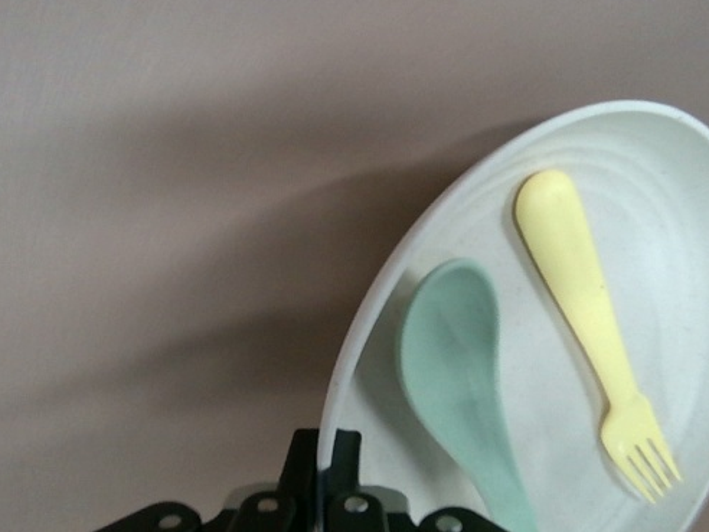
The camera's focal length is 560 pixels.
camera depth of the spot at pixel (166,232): 0.197 m
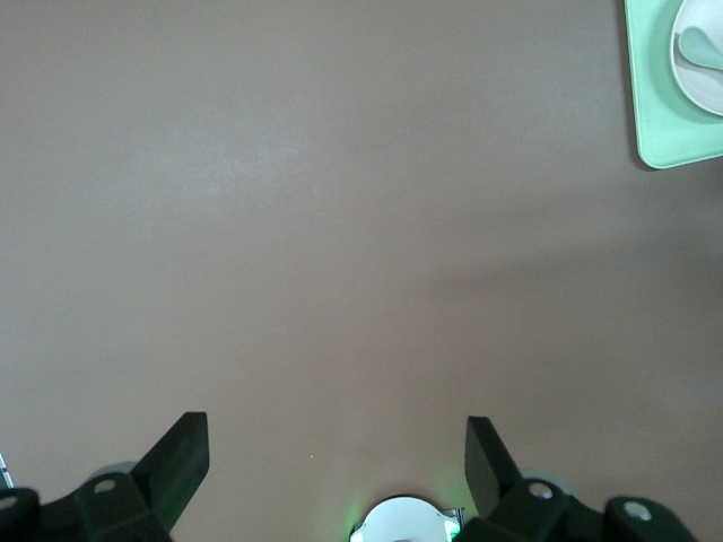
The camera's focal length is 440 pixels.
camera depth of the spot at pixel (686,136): 0.600 m
